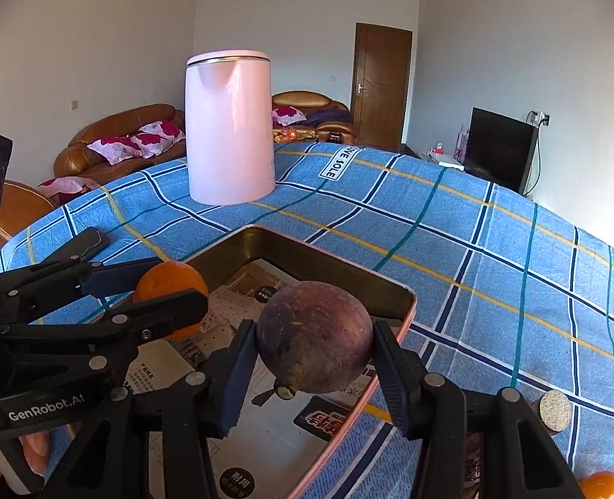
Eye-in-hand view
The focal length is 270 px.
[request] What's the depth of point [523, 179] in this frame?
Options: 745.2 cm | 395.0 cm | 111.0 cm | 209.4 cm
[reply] 111.0 cm
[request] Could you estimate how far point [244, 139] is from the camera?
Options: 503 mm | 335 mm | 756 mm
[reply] 335 mm
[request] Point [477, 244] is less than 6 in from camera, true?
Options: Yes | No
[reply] No
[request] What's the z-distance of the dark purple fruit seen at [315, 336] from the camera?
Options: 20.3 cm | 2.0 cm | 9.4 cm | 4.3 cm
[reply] 9.4 cm
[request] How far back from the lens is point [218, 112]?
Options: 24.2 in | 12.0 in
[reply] 12.0 in
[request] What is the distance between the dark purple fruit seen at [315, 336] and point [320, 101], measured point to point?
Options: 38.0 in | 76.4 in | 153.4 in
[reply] 153.4 in
